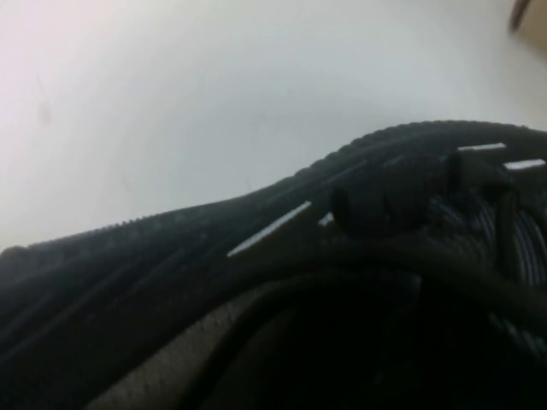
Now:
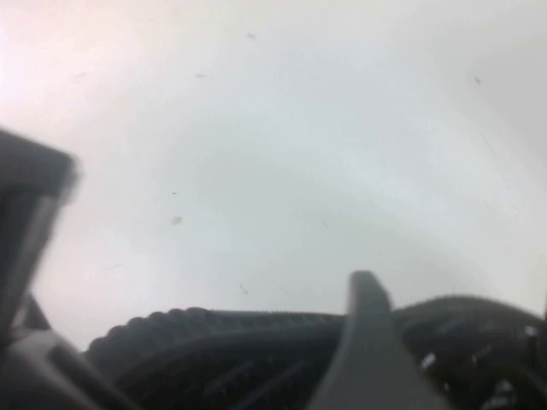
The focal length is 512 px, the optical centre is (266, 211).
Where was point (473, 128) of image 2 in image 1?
out of view
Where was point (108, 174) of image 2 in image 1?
out of view
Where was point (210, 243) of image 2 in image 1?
[90, 152]
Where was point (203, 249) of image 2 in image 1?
[83, 160]
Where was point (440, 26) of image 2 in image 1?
out of view
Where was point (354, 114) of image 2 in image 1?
out of view
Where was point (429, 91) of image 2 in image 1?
out of view
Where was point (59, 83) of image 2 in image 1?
out of view
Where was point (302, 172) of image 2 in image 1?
[176, 58]
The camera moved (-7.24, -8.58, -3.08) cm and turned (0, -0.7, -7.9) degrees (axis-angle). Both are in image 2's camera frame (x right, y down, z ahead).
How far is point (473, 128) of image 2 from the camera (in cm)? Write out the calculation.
Same point in image 1: out of view, so can't triangulate
Depth: about 37.0 cm
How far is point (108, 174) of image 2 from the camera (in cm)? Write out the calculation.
Same point in image 1: out of view, so can't triangulate
Depth: about 44.7 cm
